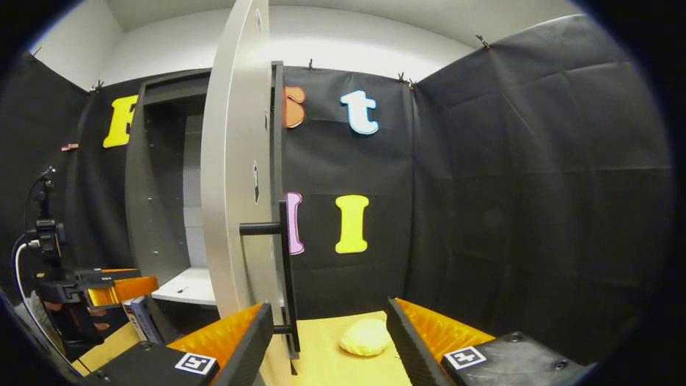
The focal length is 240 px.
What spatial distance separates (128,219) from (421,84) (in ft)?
4.678

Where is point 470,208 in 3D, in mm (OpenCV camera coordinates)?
(530, 70, 870)

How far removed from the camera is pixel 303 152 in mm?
1034

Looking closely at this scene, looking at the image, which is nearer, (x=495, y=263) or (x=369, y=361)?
(x=369, y=361)

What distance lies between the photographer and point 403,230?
1173 mm

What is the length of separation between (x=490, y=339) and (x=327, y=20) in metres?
1.823

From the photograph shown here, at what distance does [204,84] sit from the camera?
1.475 ft

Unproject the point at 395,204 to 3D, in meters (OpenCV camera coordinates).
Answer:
(0.268, 0.064, 1.163)

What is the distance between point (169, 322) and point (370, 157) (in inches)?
44.12

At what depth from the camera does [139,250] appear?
390mm

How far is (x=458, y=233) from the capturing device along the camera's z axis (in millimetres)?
931

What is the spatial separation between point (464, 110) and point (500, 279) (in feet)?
2.587

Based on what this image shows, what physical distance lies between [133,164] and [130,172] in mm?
26

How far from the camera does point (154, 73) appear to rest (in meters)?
0.840

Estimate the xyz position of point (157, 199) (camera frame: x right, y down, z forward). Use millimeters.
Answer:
(-518, 16, 508)

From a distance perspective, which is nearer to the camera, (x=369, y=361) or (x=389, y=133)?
(x=369, y=361)

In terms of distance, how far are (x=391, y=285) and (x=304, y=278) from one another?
18.79 inches

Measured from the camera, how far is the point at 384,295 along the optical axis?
1.143 metres

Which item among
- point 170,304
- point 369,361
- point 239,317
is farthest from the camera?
point 369,361

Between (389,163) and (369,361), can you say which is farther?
(389,163)

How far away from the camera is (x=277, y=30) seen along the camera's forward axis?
1046 millimetres

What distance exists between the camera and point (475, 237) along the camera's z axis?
0.838 metres

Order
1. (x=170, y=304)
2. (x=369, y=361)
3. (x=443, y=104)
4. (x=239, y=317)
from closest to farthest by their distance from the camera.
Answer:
(x=239, y=317) < (x=170, y=304) < (x=369, y=361) < (x=443, y=104)
